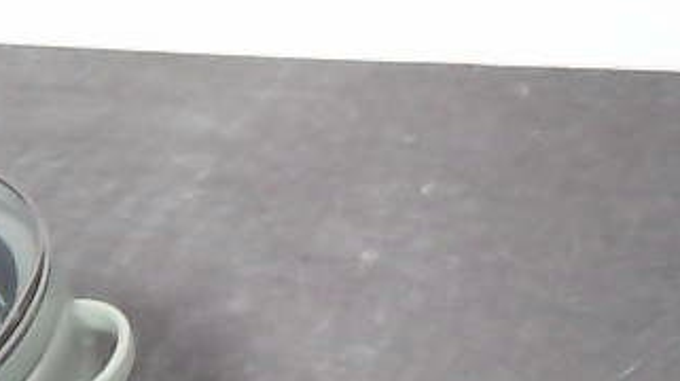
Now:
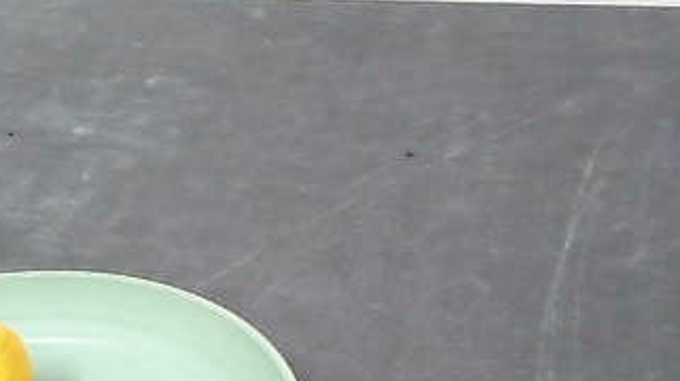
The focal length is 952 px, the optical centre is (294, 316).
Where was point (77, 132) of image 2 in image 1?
[364, 258]
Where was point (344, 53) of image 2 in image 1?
[616, 152]
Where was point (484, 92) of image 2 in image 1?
out of view
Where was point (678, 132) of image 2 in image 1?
out of view
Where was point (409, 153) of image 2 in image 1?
out of view
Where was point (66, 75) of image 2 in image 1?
[346, 180]
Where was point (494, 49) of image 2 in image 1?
out of view
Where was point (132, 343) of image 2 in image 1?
out of view
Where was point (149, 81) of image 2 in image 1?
[424, 189]
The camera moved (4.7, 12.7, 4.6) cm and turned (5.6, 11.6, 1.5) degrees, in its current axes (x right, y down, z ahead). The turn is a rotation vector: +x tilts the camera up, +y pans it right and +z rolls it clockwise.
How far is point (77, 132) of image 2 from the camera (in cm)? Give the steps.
Match in image 1: (364, 258)
Lens distortion: small
Corrected for the turn = (364, 258) rotated by (-5.6, -11.6, -1.5) degrees = (170, 352)
Parallax in y = 352 - 132 = 220 px
Pixels from centre = 352 - 316 = 36 px
Depth = (focal length × move down - pixels from centre × move ahead) / parallax = (952 × 12.7 - 36 × 4.6) / 220 = (12090.4 - 165.6) / 220 = 11924.8 / 220 = 54.2 cm
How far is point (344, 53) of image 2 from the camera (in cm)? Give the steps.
Match in image 1: (616, 152)
Lens distortion: small
Corrected for the turn = (616, 152) rotated by (-5.6, -11.6, -1.5) degrees = (407, 247)
Parallax in y = 247 - 53 = 194 px
Pixels from centre = 247 - 316 = -69 px
Depth = (focal length × move down - pixels from centre × move ahead) / parallax = (952 × 12.7 - (-69) × 4.6) / 194 = (12090.4 - (-317.4)) / 194 = 12407.8 / 194 = 64.0 cm
